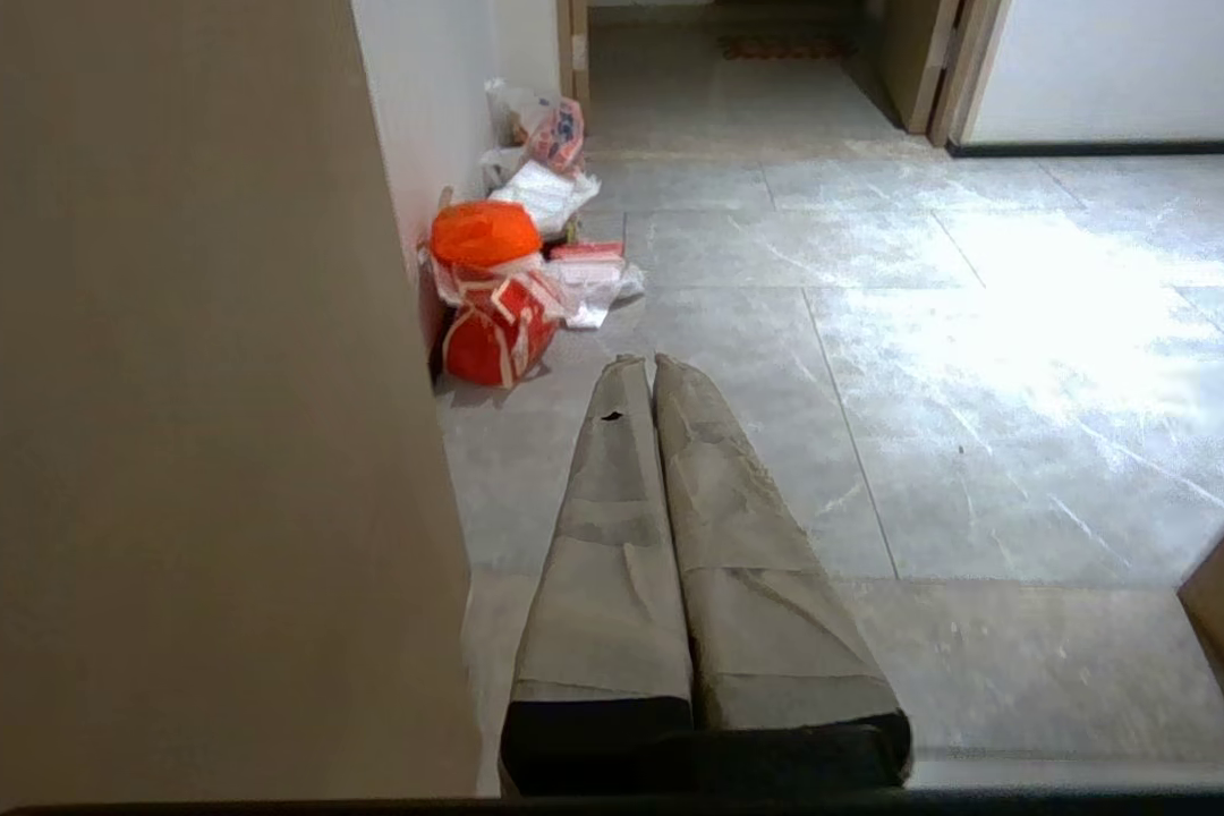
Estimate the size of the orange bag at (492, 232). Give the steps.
Actual size ≈ 18.1 cm
Opposite edges: (430, 245), (533, 224)
Apparent size = √((533 − 430)² + (245 − 224)²) = 105 px
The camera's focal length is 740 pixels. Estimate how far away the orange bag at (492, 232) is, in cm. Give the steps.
Depth = focal length × actual size ÷ apparent size = 740 × 18.1 ÷ 105 = 127.6 cm
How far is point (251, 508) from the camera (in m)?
0.341
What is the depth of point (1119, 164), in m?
2.142
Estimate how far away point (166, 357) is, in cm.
27.4
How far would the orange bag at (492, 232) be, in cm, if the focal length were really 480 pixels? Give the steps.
Depth = focal length × actual size ÷ apparent size = 480 × 18.1 ÷ 105 = 82.7 cm
